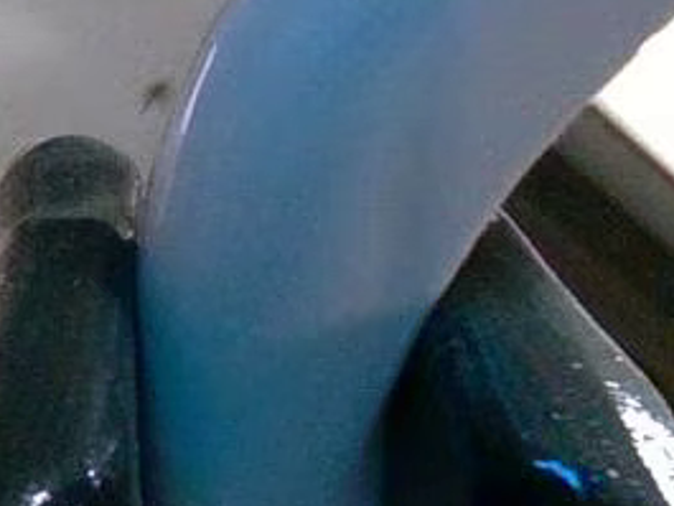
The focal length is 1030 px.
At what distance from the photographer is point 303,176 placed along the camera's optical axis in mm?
65

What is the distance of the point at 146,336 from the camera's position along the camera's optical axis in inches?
2.94

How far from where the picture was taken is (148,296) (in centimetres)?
7.4

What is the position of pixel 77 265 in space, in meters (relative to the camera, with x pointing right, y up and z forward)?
(-0.018, -0.001, 0.072)

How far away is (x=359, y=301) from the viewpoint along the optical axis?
0.228ft

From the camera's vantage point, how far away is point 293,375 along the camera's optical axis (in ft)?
0.235

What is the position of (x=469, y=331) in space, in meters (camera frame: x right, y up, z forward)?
(0.008, -0.005, 0.069)

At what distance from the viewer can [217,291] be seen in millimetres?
69

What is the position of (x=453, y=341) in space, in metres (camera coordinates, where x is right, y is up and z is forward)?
(0.007, -0.005, 0.069)

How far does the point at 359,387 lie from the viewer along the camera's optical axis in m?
0.073

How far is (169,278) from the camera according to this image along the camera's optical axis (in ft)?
0.234

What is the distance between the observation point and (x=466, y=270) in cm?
7.3
